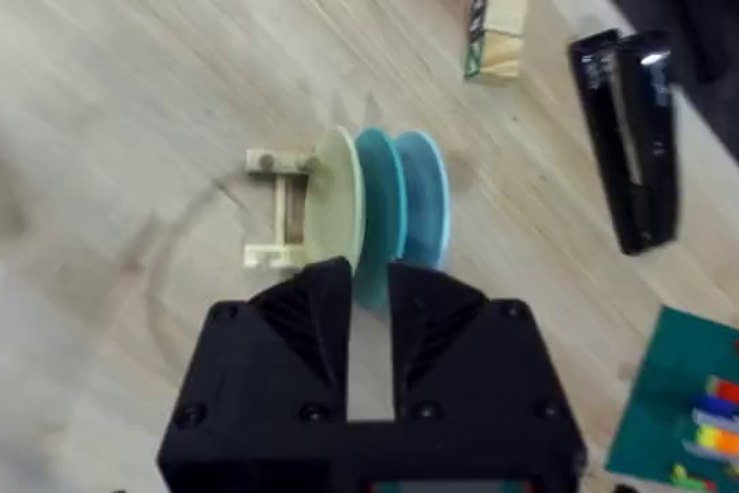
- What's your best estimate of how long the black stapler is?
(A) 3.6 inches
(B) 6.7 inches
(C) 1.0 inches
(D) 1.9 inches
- B
